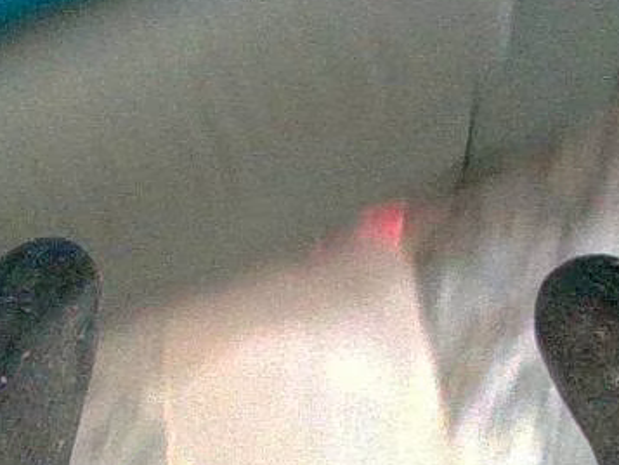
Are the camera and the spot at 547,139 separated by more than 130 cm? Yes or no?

No.

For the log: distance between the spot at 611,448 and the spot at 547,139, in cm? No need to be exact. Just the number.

81

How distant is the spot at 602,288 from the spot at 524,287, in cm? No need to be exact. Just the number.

75

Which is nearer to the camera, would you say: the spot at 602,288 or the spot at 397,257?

spot at 602,288

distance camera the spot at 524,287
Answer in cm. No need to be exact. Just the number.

81

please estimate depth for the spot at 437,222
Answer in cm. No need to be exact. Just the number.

87

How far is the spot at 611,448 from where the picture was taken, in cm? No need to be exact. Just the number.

9

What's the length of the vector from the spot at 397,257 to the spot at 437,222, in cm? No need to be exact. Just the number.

7

